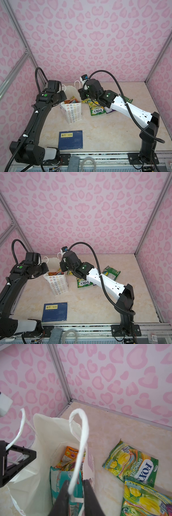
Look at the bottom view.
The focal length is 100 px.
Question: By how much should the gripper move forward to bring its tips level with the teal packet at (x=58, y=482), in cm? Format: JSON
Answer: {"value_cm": 11.5}

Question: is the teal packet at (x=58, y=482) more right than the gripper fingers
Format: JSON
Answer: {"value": false}

